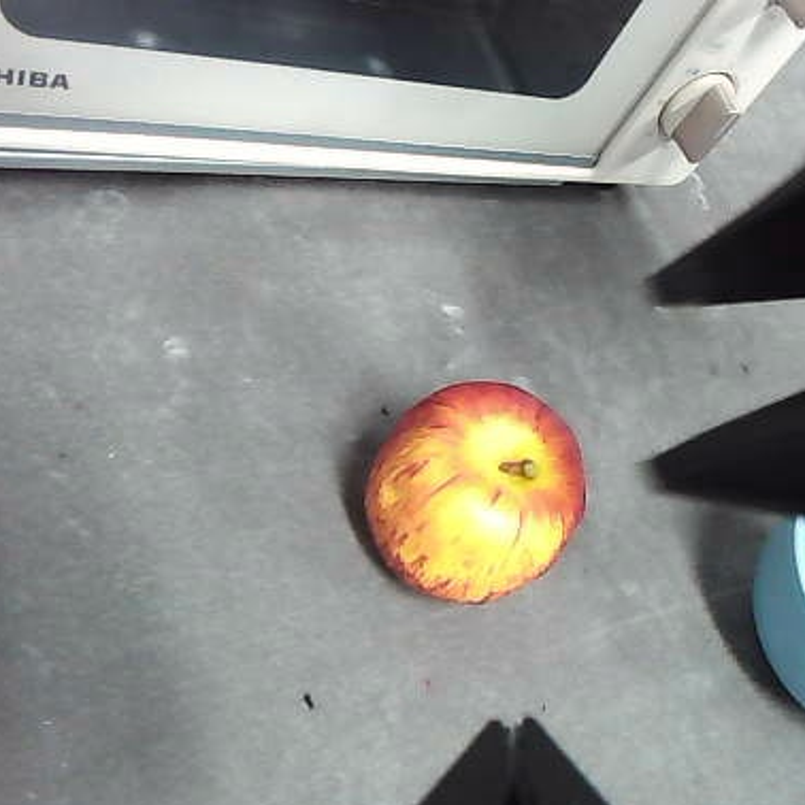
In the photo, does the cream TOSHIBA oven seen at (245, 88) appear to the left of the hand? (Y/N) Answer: Y.
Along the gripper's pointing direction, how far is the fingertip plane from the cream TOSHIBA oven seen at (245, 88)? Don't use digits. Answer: Twenty-seven centimetres.
